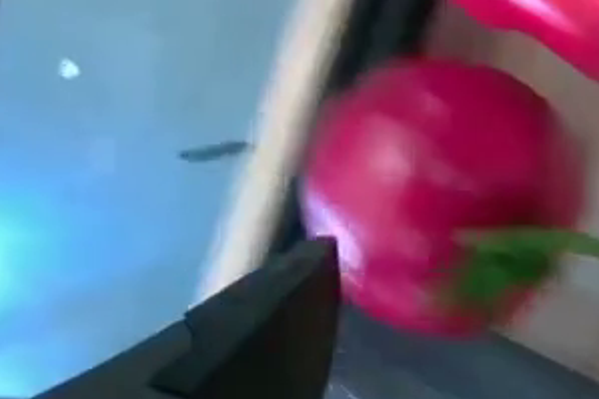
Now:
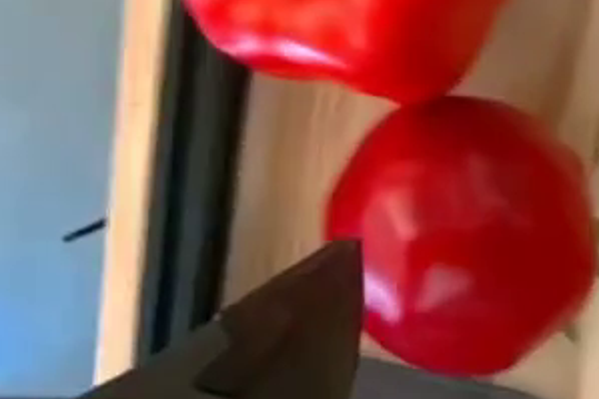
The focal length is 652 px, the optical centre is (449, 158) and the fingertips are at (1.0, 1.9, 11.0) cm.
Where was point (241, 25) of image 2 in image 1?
out of view
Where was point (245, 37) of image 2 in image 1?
out of view
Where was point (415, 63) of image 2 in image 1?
out of view
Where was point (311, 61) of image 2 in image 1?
[531, 7]
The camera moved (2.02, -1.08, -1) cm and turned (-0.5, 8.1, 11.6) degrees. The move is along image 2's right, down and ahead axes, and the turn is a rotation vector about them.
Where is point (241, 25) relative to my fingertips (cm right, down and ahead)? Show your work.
Same point in image 1: out of view, so can't triangulate
Depth by eye ≈ 12.7 cm
Right of the camera = (x − centre x) × depth / focal length = (241 − 449) × 12.7 / 652 = -4.1 cm
Down from the camera = (y − centre y) × depth / focal length = (25 − 158) × 12.7 / 652 = -2.6 cm
Offset = (right, down, depth) − fingertips = (-4.1, -2.6, 12.7) − (1.0, 1.9, 11.0) = (-5.1, -4.5, 1.7) cm
Would the fingertips close on that exact spot? no
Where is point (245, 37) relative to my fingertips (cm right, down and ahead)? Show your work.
Same point in image 1: out of view, so can't triangulate
Depth by eye ≈ 12.8 cm
Right of the camera = (x − centre x) × depth / focal length = (245 − 449) × 12.8 / 652 = -4.0 cm
Down from the camera = (y − centre y) × depth / focal length = (37 − 158) × 12.8 / 652 = -2.4 cm
Offset = (right, down, depth) − fingertips = (-4.0, -2.4, 12.8) − (1.0, 1.9, 11.0) = (-5.0, -4.3, 1.8) cm
Would the fingertips close on that exact spot? no
